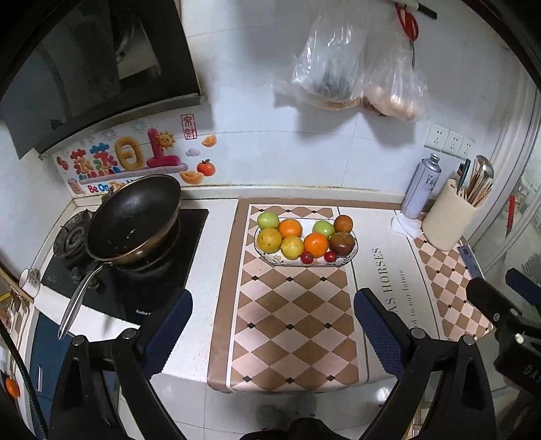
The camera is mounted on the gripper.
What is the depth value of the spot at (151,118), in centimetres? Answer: Roughly 47.0 cm.
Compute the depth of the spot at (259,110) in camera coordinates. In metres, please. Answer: Roughly 0.477 m.
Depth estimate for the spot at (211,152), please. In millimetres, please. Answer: Somewhere near 574 mm.
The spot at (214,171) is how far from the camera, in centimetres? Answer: Depth: 62.8 cm.
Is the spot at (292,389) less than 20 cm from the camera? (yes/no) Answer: no
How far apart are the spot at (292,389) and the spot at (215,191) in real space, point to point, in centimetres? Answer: They're about 61.0 cm apart.
